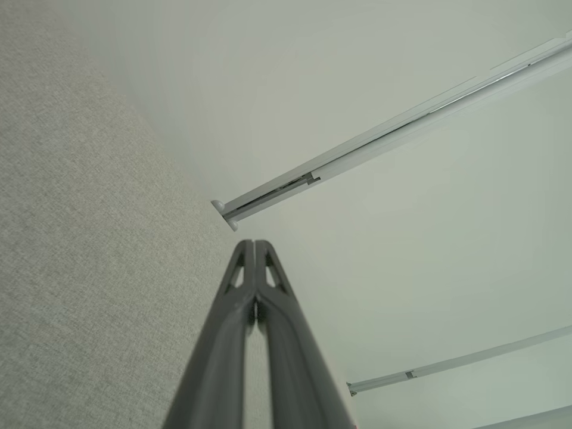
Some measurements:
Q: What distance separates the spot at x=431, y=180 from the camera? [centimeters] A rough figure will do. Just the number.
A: 79
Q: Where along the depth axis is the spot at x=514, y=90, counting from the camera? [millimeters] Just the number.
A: 694
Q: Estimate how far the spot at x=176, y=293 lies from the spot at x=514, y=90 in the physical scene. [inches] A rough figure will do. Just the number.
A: 33
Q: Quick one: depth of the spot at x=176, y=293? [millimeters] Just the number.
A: 258
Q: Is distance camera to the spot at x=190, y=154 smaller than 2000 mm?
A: yes
